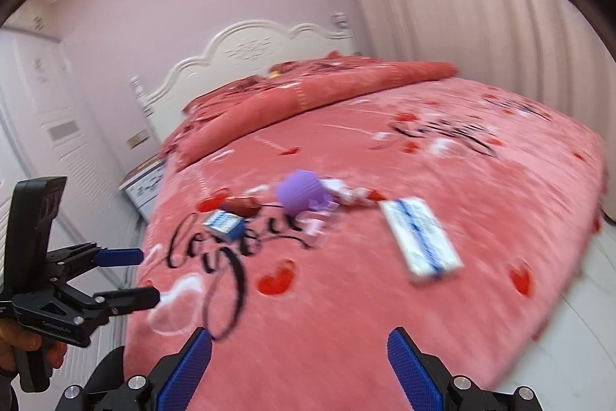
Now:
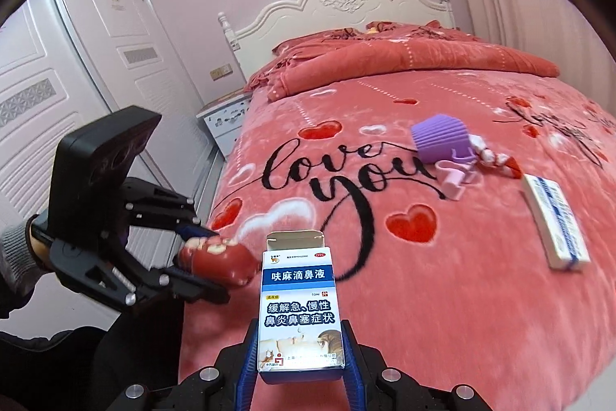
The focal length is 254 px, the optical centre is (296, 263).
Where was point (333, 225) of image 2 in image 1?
[216, 294]
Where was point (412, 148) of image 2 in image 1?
[285, 203]
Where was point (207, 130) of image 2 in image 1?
[130, 202]
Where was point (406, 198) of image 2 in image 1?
[273, 256]
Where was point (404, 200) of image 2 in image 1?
[272, 258]
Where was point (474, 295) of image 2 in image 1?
[326, 328]
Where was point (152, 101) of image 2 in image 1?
[77, 178]
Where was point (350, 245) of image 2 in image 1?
[227, 309]
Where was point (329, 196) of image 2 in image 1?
[214, 268]
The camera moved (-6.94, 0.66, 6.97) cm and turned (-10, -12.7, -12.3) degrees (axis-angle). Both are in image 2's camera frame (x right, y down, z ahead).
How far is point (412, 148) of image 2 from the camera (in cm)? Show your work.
Same point in image 1: (285, 203)
Lens distortion: too large to triangulate
Depth by eye ≈ 31.4 cm
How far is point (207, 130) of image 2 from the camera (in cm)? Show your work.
Same point in image 1: (130, 202)
Lens distortion: too large to triangulate
Depth by eye ≈ 166.4 cm
